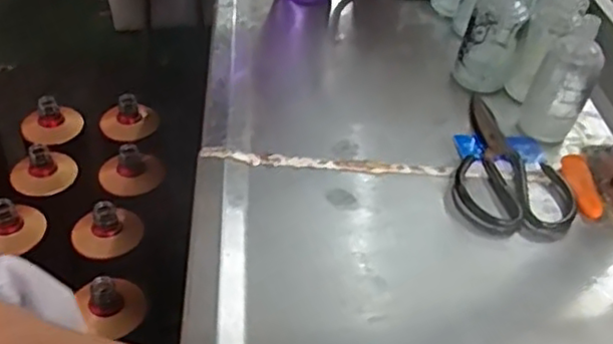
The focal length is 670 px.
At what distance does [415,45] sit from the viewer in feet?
2.928

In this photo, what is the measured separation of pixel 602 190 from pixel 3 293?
540mm

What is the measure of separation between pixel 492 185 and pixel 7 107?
148.2cm

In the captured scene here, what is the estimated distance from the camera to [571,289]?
655 millimetres

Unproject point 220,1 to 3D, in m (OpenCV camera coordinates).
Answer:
(-0.103, -0.203, 0.800)

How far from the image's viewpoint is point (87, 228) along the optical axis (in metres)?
0.765

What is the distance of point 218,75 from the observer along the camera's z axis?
0.680 metres

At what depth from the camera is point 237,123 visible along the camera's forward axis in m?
0.635

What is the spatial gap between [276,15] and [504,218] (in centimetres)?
40.4

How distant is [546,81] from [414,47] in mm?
235

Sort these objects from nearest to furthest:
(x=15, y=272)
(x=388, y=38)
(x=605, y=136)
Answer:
(x=15, y=272) → (x=605, y=136) → (x=388, y=38)

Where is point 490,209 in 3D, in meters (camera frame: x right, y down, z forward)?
(0.160, 0.033, 0.588)

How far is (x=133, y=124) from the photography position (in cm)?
89.2

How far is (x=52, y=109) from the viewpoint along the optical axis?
34.26 inches

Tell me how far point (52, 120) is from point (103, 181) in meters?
0.113

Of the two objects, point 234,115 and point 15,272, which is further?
point 234,115

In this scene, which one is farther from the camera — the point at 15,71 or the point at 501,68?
the point at 15,71

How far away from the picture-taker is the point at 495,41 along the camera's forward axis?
2.418 ft

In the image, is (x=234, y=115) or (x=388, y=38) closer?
(x=234, y=115)

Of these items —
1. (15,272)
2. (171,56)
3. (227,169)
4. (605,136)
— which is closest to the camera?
(15,272)

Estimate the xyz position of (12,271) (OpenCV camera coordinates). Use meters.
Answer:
(-0.130, 0.044, 0.289)

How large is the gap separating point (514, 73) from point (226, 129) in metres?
0.329

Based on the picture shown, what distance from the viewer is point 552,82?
696 mm
